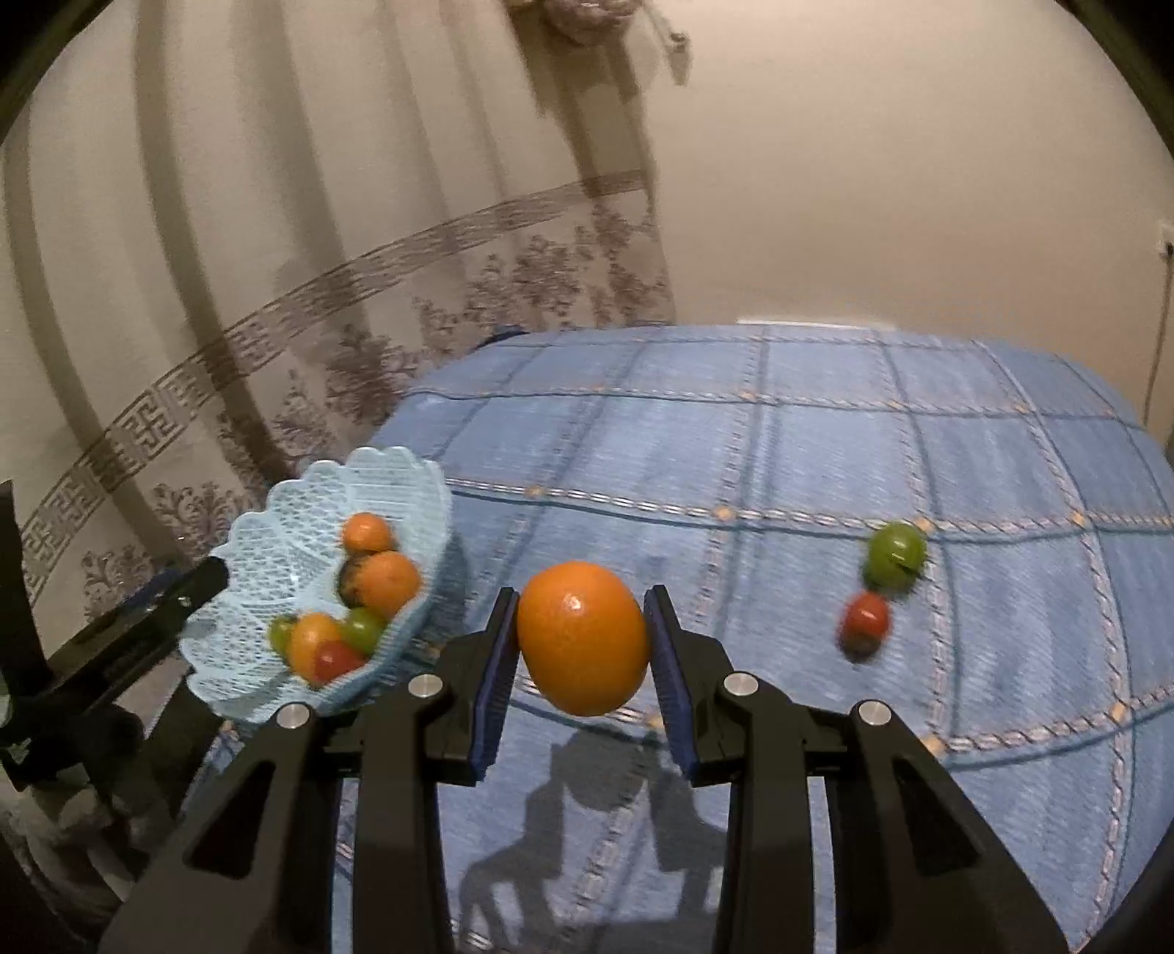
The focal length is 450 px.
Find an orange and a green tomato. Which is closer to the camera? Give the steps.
Orange: at (580, 624), depth ≈ 9.6 cm
Green tomato: at (894, 561), depth ≈ 17.3 cm
Comparison: 9.6 < 17.3
Answer: orange
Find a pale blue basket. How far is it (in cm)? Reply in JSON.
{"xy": [283, 555], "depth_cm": 29.2}
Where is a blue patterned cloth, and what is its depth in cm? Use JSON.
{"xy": [731, 468], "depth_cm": 28.3}
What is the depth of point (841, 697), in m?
0.158
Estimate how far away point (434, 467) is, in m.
0.267
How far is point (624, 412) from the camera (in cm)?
35.6
